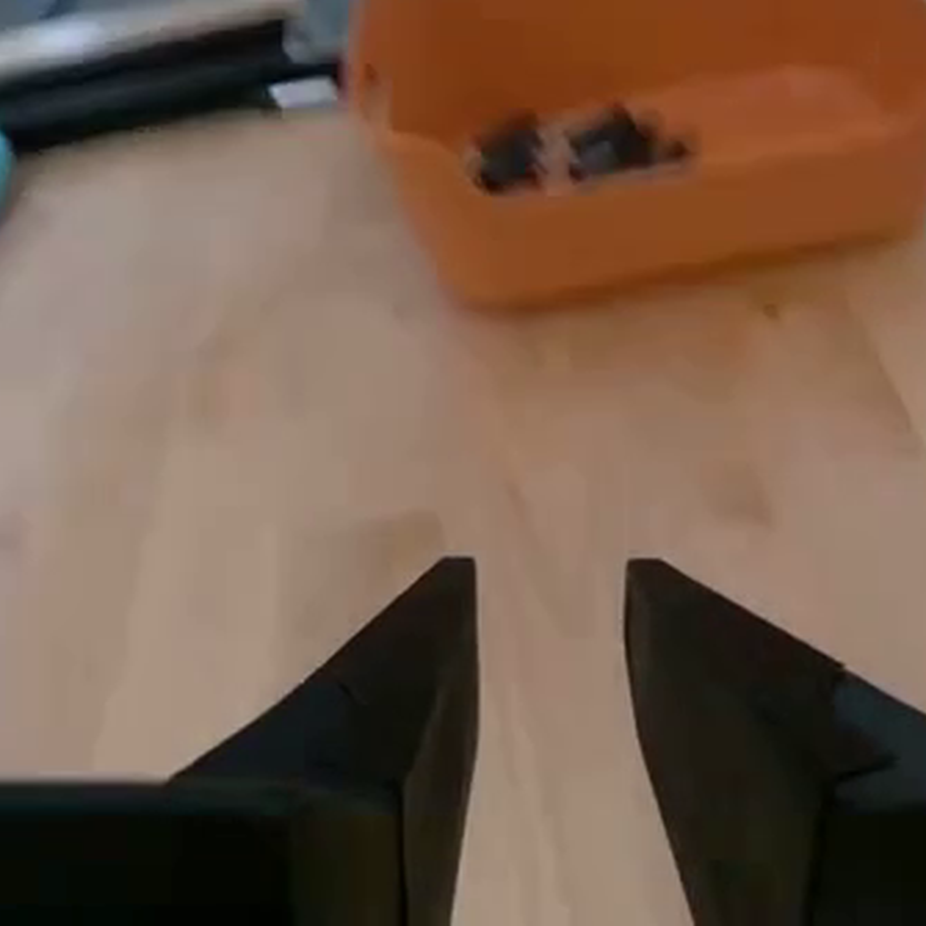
Is the orange tray at column 761, row 37 closer to the image's right edge than to its left edge? yes
If you stood where the camera is, facing the same way, which way, right or left, would you turn your head to look straight at the orange tray at column 761, row 37? right
